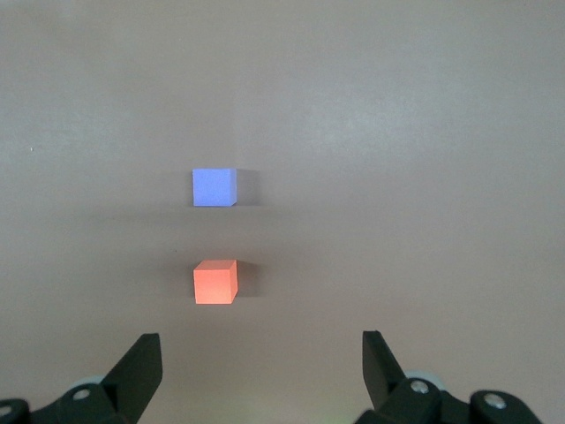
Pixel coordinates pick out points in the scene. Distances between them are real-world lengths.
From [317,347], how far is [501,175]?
1.484ft

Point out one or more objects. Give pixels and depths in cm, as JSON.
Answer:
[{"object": "purple block", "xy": [214, 188], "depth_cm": 54.7}, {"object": "orange block", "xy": [216, 283], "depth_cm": 57.4}]

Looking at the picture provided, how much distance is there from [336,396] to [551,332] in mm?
414

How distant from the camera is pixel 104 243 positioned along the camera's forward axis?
636 mm

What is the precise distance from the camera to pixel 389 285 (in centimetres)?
62.3

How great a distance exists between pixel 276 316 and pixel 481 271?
0.382m

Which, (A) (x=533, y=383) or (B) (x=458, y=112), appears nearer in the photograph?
(B) (x=458, y=112)

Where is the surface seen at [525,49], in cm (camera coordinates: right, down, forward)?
(39.2, -26.6, 55.1)

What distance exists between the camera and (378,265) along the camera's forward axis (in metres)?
0.618

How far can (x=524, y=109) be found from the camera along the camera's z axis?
0.565 meters

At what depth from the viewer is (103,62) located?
587 mm

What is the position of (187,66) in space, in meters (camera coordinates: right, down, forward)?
(-0.166, -0.251, 0.581)

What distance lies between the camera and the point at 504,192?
58.7 cm

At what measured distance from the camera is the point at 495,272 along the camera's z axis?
2.000ft

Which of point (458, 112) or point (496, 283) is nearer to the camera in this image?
point (458, 112)

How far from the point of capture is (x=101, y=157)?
612 mm

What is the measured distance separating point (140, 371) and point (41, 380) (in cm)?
76.0

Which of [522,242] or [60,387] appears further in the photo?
[60,387]
